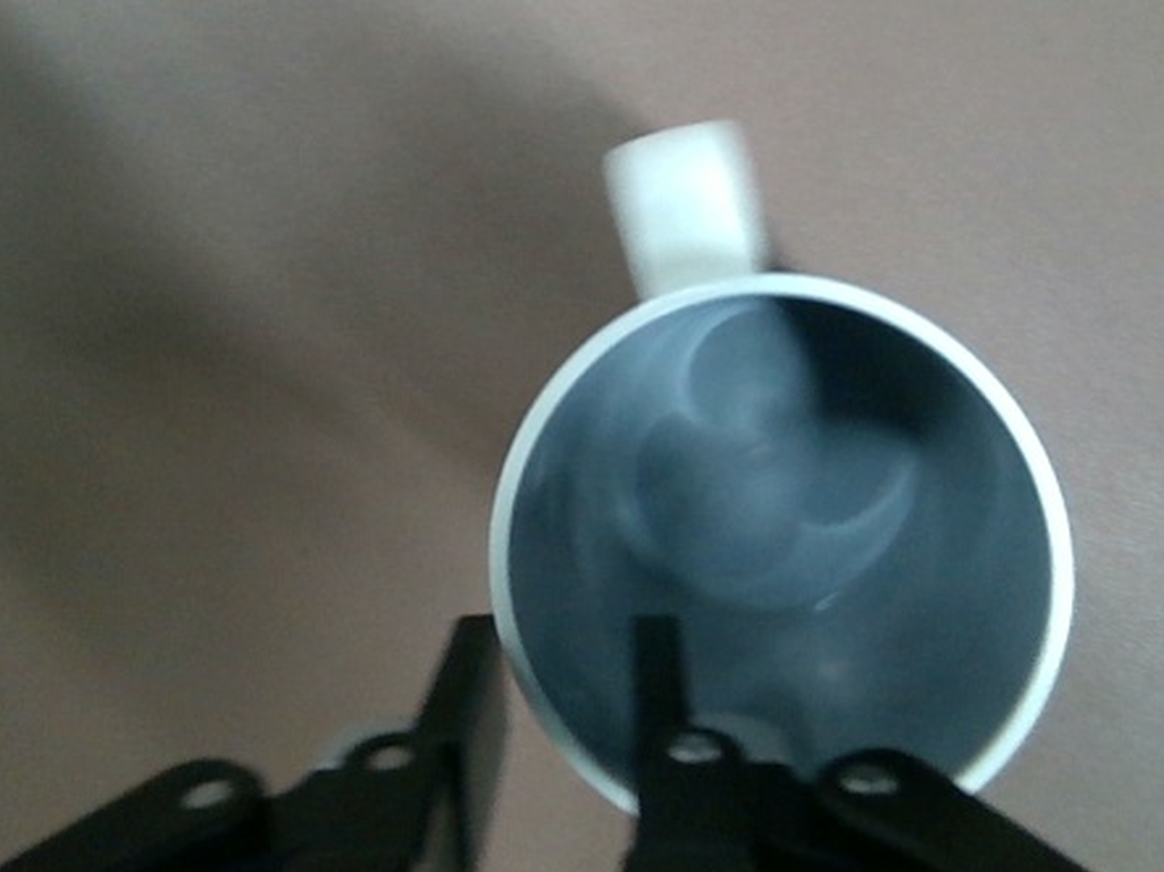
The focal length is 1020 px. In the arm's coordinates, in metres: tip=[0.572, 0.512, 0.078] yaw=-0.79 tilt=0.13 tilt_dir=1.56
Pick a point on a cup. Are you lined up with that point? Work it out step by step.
Cup: at (771, 458)
Going straight down, the gripper lands at: (567, 668)
Offset right in the image: about 0.035 m
Offset up in the image: about 0.026 m
Image right, in the arm's axes = (cos(yaw), sin(yaw)) = (cos(-0.79), sin(-0.79)) = (0.704, -0.710)
Image up, in the arm's axes = (-sin(yaw), cos(yaw)) = (0.710, 0.704)
Move = offset right * image right + offset up * image up = 0.035 * (0.704, -0.710) + 0.026 * (0.710, 0.704) = (0.043, -0.007) m
Goal = tip + move = (0.572, 0.512) + (0.043, -0.007) = (0.615, 0.505) m
Distance to move = sqrt(0.043^2 + (-0.007)^2) = 0.044 m
Lined up (within 0.02 m)? 0.044 >= 0.02, so no
